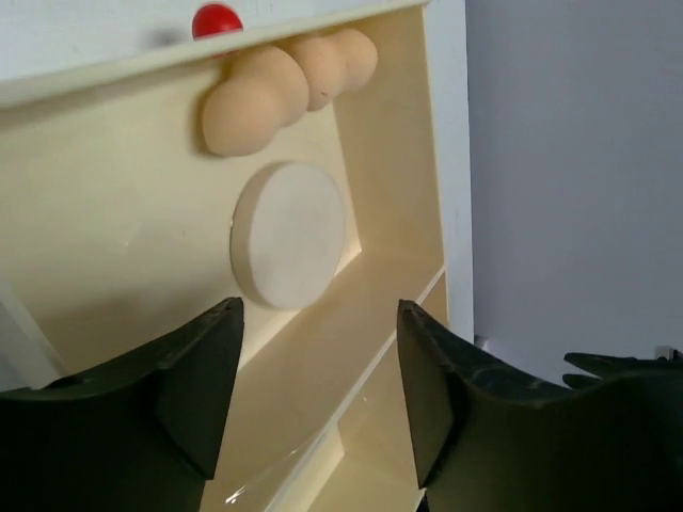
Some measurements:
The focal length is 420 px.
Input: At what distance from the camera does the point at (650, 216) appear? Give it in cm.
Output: 49.6
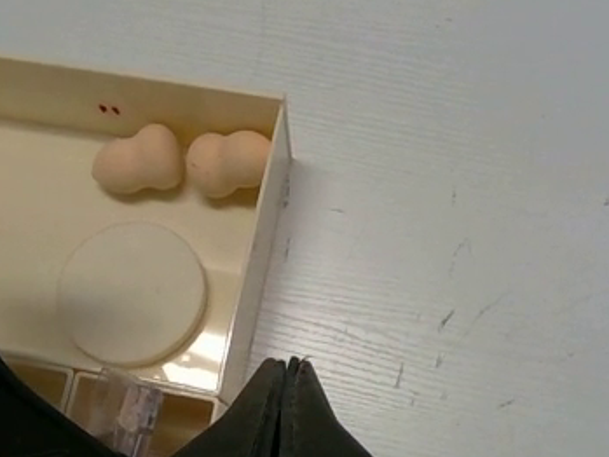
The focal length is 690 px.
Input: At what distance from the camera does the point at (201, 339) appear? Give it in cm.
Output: 40.4
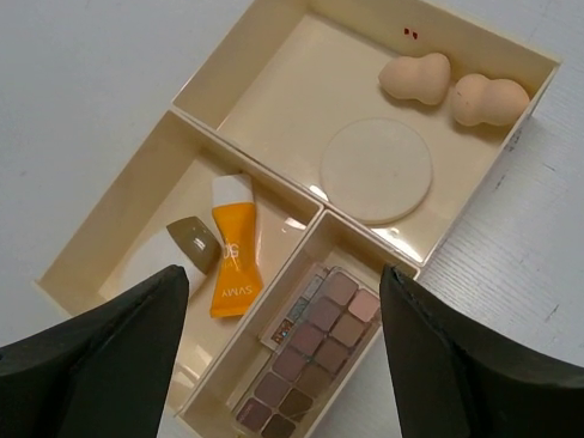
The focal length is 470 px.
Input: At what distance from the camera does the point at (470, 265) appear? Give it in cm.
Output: 34.8
